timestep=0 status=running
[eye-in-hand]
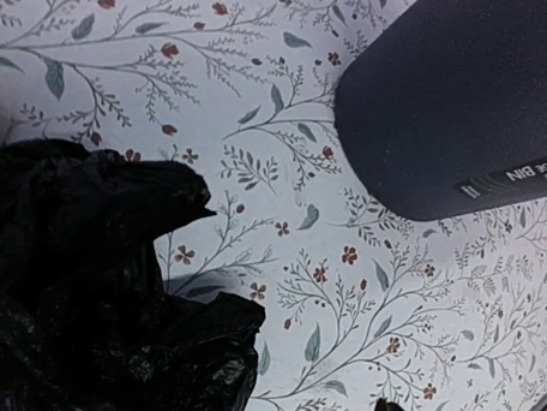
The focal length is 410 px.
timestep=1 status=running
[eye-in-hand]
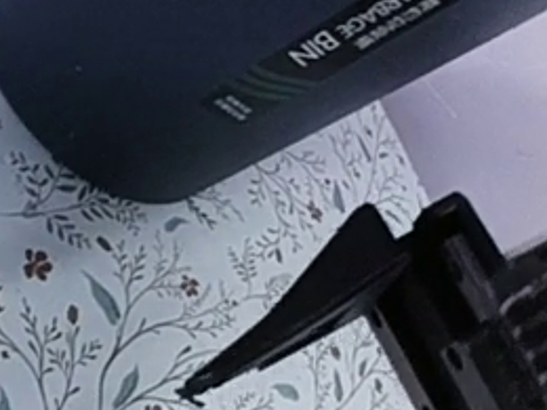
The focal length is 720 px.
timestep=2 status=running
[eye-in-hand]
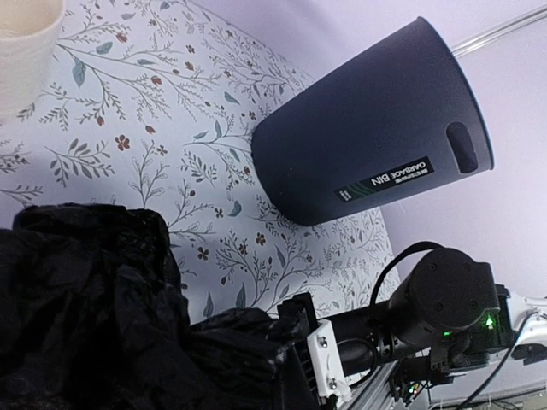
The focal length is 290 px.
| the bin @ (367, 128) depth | 298 millimetres. |
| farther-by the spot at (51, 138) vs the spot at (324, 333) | 44 millimetres. |
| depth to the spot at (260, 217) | 375 millimetres. |
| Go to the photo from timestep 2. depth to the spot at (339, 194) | 353 millimetres. |
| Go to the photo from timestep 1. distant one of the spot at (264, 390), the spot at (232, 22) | The spot at (264, 390). |
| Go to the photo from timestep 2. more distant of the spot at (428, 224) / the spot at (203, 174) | The spot at (428, 224). |
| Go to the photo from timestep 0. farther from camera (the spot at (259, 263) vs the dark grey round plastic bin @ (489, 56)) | The spot at (259, 263). |
